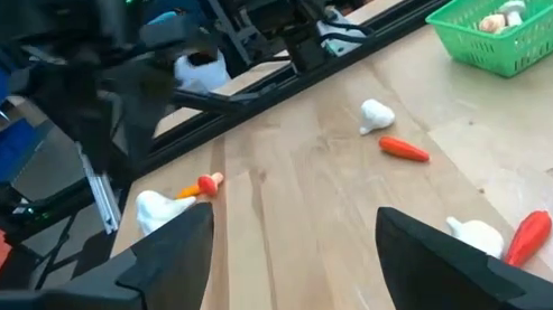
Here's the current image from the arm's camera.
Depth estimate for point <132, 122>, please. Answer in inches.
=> 10 inches.
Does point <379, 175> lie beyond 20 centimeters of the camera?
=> Yes.
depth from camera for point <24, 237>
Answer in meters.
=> 0.66 meters.
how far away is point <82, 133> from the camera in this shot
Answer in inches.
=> 11 inches.
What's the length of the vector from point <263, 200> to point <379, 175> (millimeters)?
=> 132 millimeters.
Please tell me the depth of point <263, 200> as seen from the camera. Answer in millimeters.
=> 415 millimeters.
